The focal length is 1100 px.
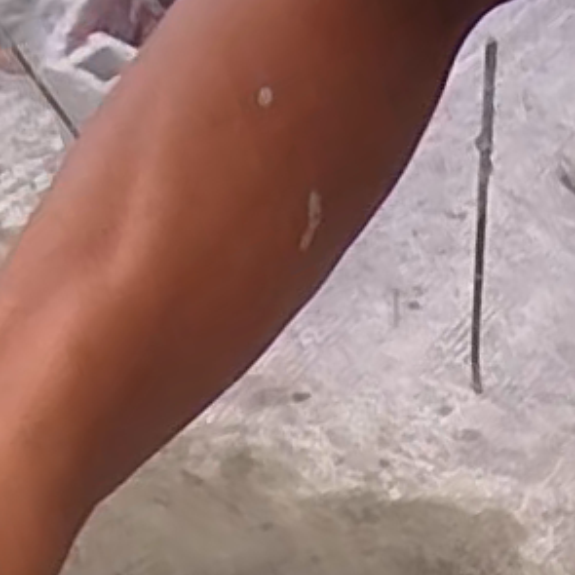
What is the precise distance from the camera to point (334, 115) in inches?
11.64

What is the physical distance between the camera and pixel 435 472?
1322 millimetres

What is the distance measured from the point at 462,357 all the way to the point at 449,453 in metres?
0.14

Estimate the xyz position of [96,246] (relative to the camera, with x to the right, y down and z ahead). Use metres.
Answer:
(-0.045, -0.010, 0.262)

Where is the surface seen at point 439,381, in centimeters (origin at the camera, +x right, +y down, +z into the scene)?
(19.4, 12.0, 140.0)

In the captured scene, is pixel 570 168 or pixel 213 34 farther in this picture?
pixel 570 168

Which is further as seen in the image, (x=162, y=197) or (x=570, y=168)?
(x=570, y=168)

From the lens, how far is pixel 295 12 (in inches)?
11.50

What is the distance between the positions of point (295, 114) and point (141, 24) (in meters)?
1.82

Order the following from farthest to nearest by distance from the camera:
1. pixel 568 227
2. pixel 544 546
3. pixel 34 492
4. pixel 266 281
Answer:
pixel 568 227 → pixel 544 546 → pixel 266 281 → pixel 34 492

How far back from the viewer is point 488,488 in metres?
1.30

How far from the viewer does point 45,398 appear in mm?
231

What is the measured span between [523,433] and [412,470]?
0.15 metres

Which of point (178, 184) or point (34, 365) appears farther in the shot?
point (178, 184)

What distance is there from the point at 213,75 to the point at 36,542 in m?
0.13

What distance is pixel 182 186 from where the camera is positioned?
0.27 meters

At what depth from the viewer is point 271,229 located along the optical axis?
283 mm

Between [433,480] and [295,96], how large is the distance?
107.8 centimetres

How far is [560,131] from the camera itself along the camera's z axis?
66.38 inches

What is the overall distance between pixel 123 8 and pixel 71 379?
185.8 cm

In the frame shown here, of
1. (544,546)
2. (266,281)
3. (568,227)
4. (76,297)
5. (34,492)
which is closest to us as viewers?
(34,492)

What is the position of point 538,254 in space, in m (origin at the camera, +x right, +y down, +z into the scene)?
(0.353, -0.046, 1.538)

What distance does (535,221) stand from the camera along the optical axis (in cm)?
158.2
